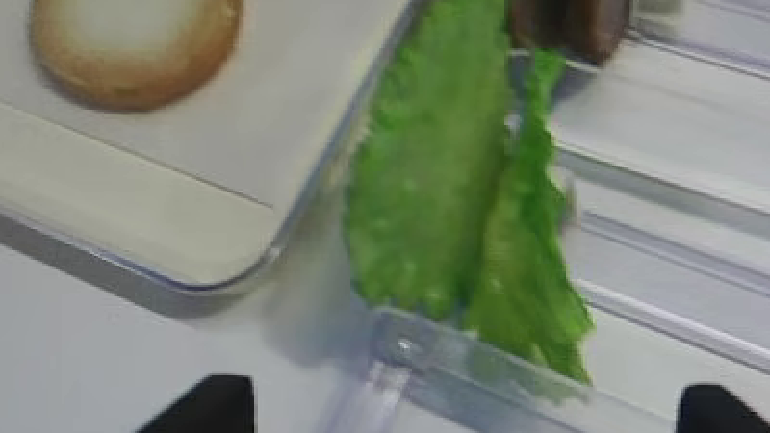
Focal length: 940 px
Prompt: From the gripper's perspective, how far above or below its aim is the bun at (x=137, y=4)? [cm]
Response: up by 1.0 centimetres

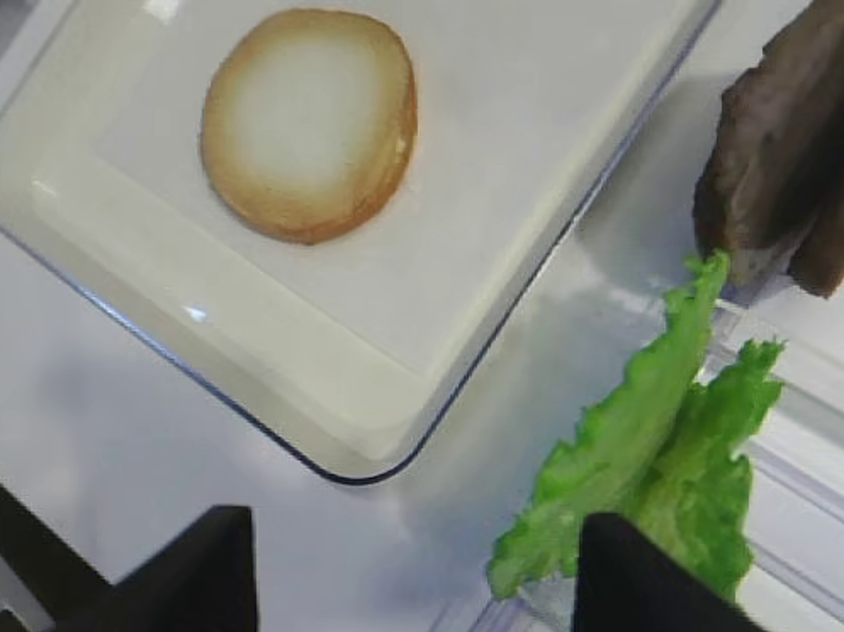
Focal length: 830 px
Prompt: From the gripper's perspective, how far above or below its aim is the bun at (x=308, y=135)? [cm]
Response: up by 3.7 centimetres

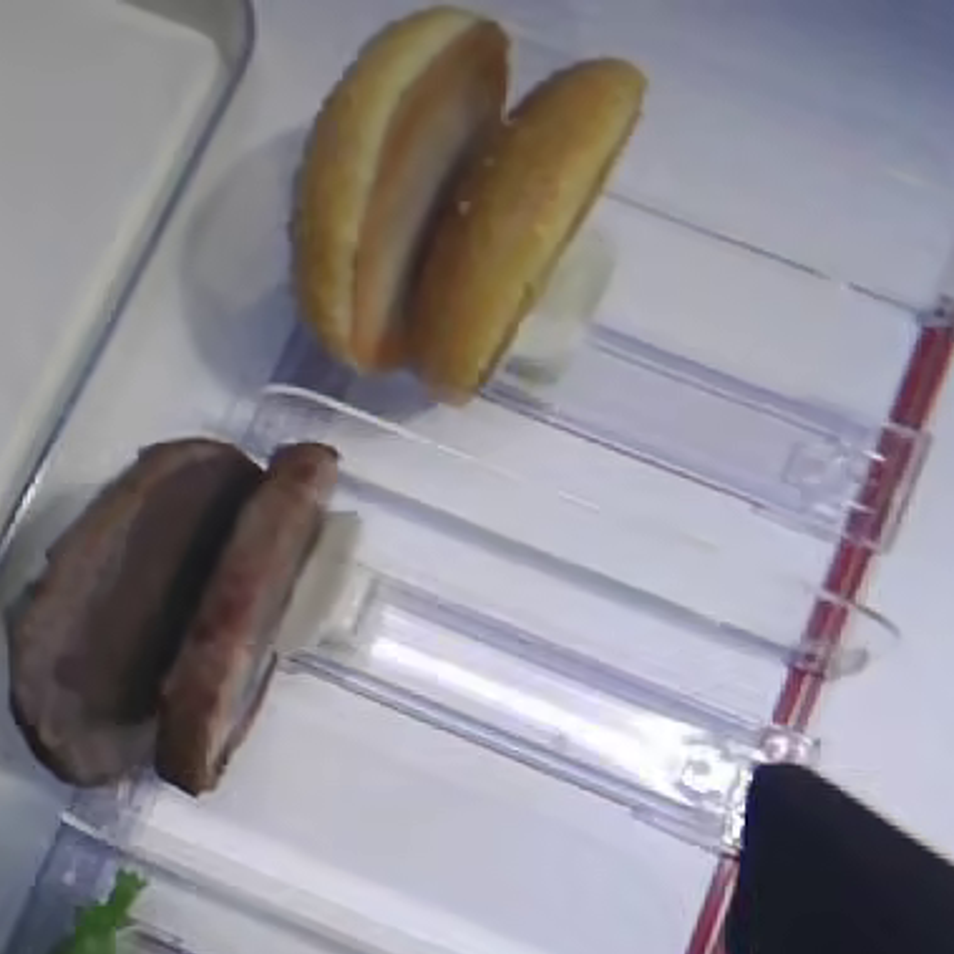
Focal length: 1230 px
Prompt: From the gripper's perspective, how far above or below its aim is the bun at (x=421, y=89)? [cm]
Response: up by 6.6 centimetres

